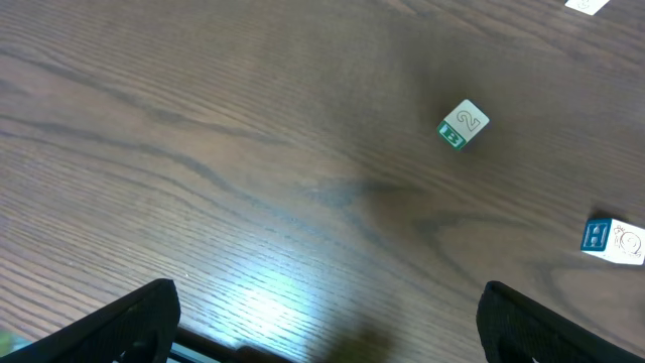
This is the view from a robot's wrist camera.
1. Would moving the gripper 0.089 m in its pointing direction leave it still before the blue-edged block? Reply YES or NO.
YES
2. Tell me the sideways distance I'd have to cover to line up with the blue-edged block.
Right 0.241 m
